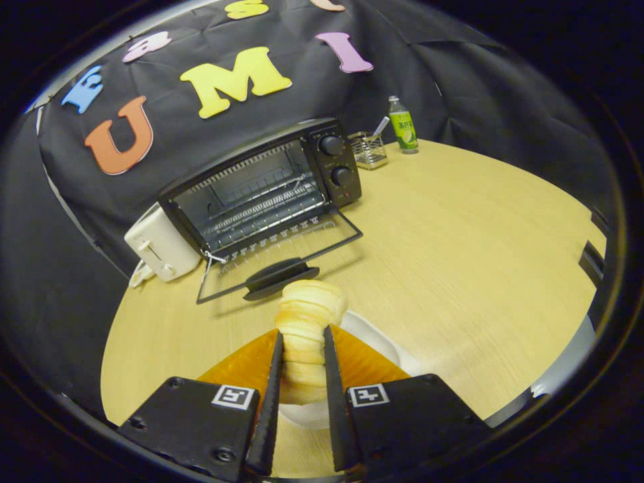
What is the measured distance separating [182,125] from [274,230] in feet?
1.949

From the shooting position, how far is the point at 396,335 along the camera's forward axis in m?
0.182

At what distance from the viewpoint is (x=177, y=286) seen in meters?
0.361

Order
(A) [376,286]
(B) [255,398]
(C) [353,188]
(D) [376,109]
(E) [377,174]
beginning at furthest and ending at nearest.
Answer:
(D) [376,109], (E) [377,174], (C) [353,188], (A) [376,286], (B) [255,398]

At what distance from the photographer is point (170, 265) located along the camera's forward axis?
36.9cm

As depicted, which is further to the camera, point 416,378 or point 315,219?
point 315,219

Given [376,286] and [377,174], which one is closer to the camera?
[376,286]

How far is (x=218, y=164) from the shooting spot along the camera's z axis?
0.293m

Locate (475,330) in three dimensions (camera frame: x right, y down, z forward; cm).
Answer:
(15.3, 9.7, 15.1)

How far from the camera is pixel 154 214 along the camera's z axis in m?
0.316

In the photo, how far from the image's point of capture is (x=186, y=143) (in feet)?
1.825

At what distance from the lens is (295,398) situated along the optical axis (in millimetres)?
93

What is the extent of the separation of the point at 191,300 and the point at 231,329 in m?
0.130

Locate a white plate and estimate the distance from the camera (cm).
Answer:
[386,342], 17.6 cm

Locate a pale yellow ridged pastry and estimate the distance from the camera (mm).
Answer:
[306, 321], 131 mm

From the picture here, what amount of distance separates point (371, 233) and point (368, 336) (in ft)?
0.628

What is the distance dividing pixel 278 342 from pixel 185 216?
0.326 m

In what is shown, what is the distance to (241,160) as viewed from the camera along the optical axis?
0.302 metres

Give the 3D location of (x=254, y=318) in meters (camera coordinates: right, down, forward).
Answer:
(-0.085, 0.114, 0.252)

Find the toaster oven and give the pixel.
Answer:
(265,188)

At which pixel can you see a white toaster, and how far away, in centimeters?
(161, 245), 34.3 centimeters

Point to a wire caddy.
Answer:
[369,151]

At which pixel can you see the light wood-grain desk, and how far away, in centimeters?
[472,255], 22.6 centimeters
